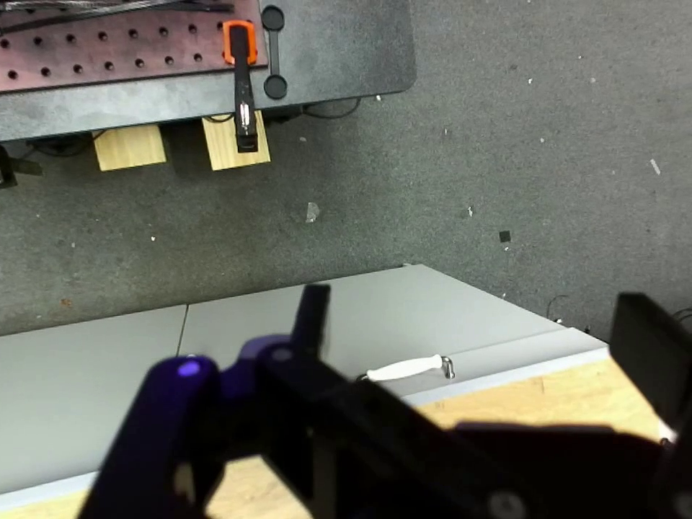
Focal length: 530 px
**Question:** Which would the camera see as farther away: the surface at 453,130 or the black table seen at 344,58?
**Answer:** The surface at 453,130 is the farther one.

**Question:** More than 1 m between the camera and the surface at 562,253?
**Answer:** yep

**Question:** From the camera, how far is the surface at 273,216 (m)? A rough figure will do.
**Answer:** Approximately 1.3 m.

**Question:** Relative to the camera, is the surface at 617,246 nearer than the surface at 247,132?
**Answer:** nope

